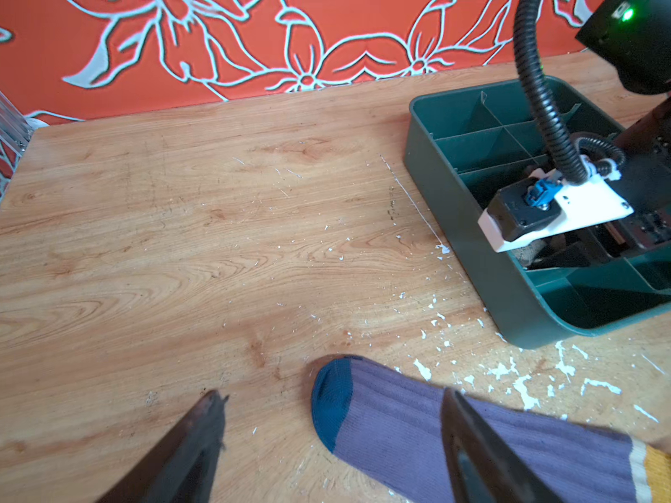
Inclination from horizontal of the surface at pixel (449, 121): 78°
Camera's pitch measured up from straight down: 32°
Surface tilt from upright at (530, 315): 6°
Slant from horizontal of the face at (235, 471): 0°
